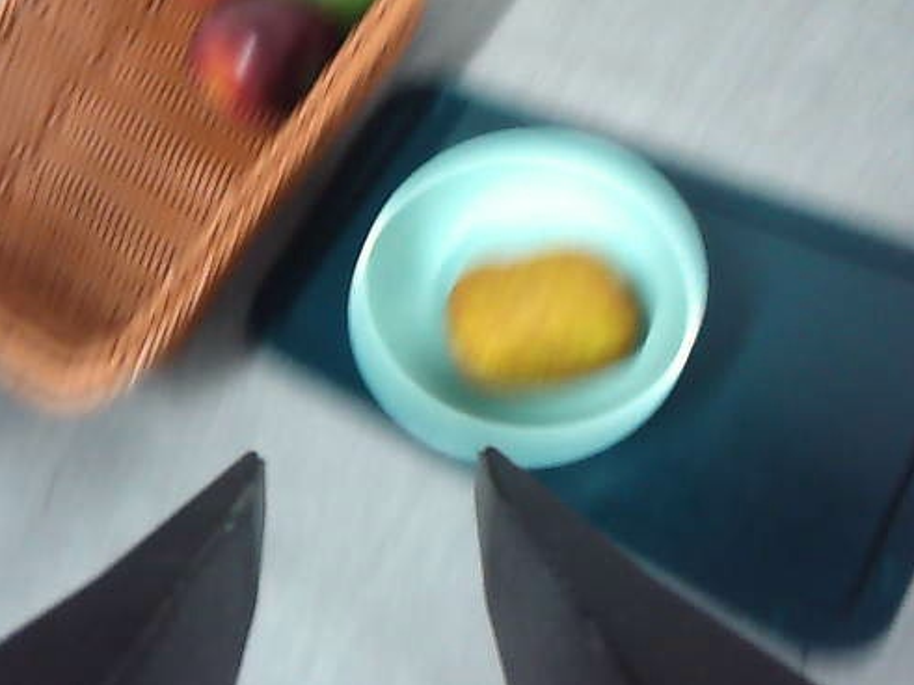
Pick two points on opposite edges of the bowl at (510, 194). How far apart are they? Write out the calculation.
Physical size ≈ 11.9 cm
Opposite edges: (375, 221), (678, 373)
Size in the image = √((678 - 375)² + (373 - 221)²) = 339 px
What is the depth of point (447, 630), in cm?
31.1
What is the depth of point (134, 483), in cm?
36.2
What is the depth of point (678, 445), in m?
0.32
